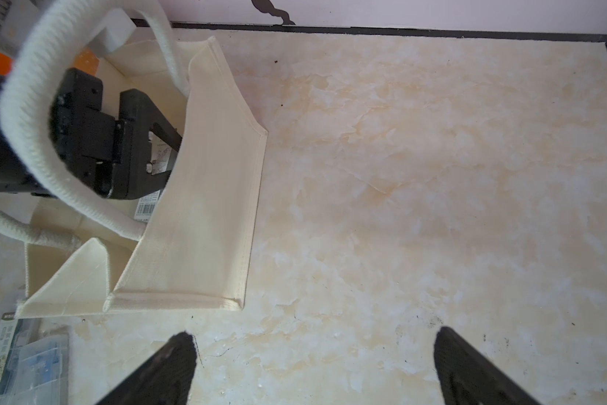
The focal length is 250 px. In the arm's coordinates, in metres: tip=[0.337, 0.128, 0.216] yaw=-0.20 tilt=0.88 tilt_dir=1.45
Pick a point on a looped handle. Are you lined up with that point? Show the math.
Looped handle: pixel (75, 13)
Where the gripper would land if it went straight down: (332, 332)
Error right in the picture ≈ -0.087 m
Error up in the picture ≈ 0.105 m
Picture right, in the arm's axes = (cos(yaw), sin(yaw)) = (cos(-0.20), sin(-0.20)) = (0.980, -0.199)
Picture up, in the arm's axes = (-sin(yaw), cos(yaw)) = (0.199, 0.980)
Move = error right × picture right + error up × picture up = -0.087 × (0.980, -0.199) + 0.105 × (0.199, 0.980) = (-0.064, 0.120) m
New position = tip + move = (0.337, 0.128) + (-0.064, 0.120) = (0.273, 0.248) m
Distance to move = √((-0.064)² + 0.120²) = 0.136 m
Lined up (within 0.02 m)? 0.136 ≥ 0.02, so no
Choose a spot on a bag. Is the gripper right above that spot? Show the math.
Bag: pixel (182, 267)
Where the gripper would land if it went straight down: (332, 332)
Error right in the picture ≈ -0.128 m
Error up in the picture ≈ 0.049 m
Picture right, in the arm's axes = (cos(yaw), sin(yaw)) = (cos(-0.20), sin(-0.20)) = (0.980, -0.199)
Picture up, in the arm's axes = (-sin(yaw), cos(yaw)) = (0.199, 0.980)
Move = error right × picture right + error up × picture up = -0.128 × (0.980, -0.199) + 0.049 × (0.199, 0.980) = (-0.116, 0.073) m
New position = tip + move = (0.337, 0.128) + (-0.116, 0.073) = (0.221, 0.201) m
Distance to move = √((-0.116)² + 0.073²) = 0.137 m
Lined up (within 0.02 m)? 0.137 ≥ 0.02, so no
